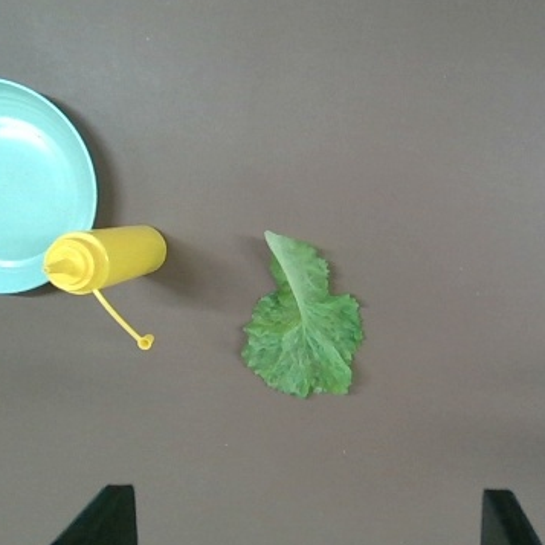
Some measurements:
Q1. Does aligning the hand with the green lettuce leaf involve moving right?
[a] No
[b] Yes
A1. [a] No

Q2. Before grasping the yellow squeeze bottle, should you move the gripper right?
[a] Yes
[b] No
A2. [b] No

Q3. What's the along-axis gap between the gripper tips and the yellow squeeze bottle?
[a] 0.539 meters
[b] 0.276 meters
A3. [b] 0.276 meters

